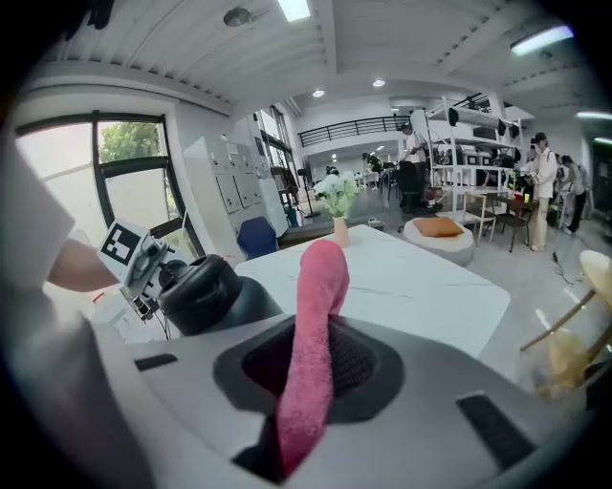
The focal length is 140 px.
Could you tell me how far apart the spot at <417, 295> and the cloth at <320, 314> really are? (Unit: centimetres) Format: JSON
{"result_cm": 32.6}
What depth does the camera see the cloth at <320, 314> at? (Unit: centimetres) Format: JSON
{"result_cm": 8.5}
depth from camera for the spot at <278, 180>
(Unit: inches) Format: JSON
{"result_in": 134.7}
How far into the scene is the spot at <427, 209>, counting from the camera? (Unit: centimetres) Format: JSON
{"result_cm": 173.7}
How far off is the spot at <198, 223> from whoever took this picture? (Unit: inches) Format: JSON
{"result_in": 61.6}
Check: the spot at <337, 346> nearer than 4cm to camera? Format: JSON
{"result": false}
